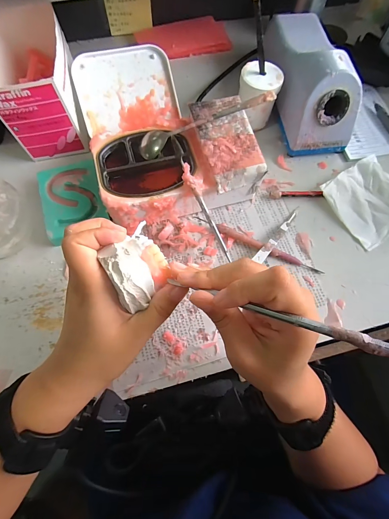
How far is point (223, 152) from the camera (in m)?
0.303
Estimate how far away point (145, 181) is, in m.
0.297
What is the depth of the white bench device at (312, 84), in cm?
37.6
